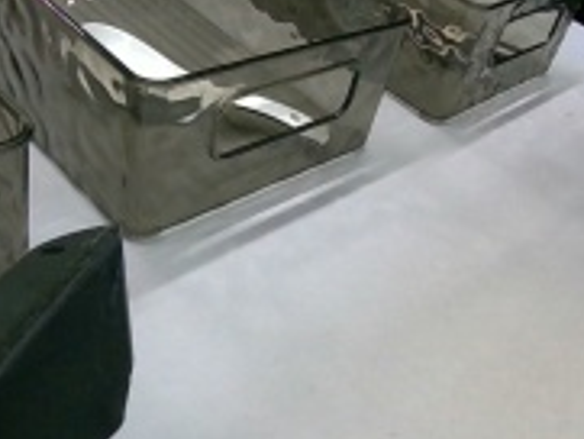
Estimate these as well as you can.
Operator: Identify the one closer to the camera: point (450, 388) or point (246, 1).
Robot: Point (450, 388).
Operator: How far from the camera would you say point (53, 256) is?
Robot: 8.8cm.
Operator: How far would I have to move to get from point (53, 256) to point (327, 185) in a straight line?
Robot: 26.3cm.
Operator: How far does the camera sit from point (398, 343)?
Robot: 27.8cm.
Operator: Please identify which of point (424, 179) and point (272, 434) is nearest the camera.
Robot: Point (272, 434).
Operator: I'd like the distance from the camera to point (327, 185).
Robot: 34.6cm.
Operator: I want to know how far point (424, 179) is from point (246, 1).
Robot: 15.1cm.
